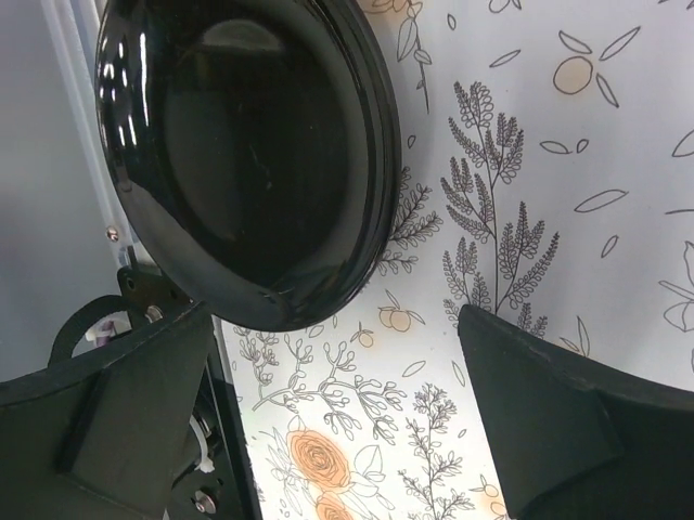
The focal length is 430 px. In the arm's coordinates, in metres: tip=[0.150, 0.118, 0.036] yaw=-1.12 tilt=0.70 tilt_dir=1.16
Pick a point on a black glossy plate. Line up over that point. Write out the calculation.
Black glossy plate: pixel (246, 113)
Where the gripper would land: (351, 301)
Gap right in the picture ≈ -0.045 m
Gap up in the picture ≈ 0.066 m
Picture right, in the arm's axes = (cos(yaw), sin(yaw)) = (cos(-1.12), sin(-1.12)) = (0.436, -0.900)
Picture up, in the arm's axes = (-sin(yaw), cos(yaw)) = (0.900, 0.436)
Move = gap right × picture right + gap up × picture up = -0.045 × (0.436, -0.900) + 0.066 × (0.900, 0.436) = (0.040, 0.069) m
Goal = tip + move = (0.150, 0.118) + (0.040, 0.069) = (0.190, 0.187) m
Distance to move = √(0.040² + 0.069²) = 0.080 m
Already lined up (within 0.02 m)? 0.080 ≥ 0.02, so no
